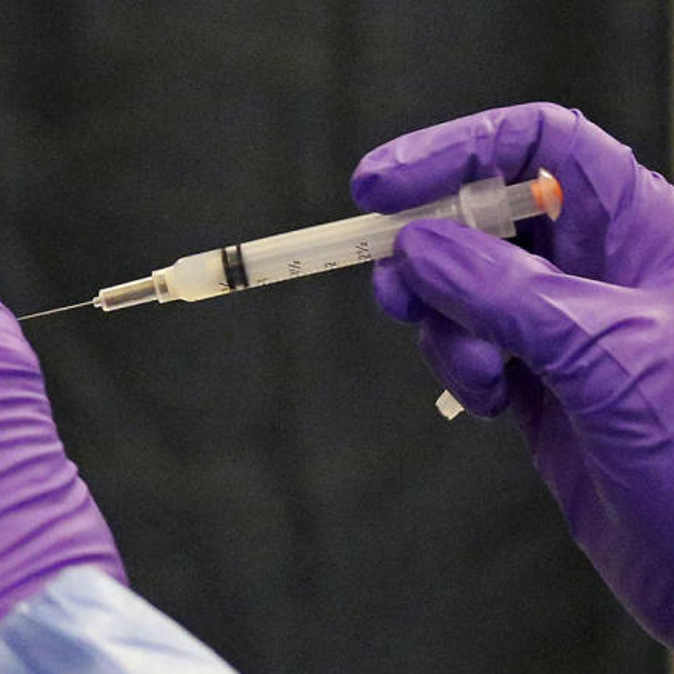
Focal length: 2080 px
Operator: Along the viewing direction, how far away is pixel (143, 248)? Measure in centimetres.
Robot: 77.1 cm
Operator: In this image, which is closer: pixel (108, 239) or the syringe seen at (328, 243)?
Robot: The syringe seen at (328, 243)
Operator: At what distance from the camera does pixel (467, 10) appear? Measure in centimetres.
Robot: 79.1 cm
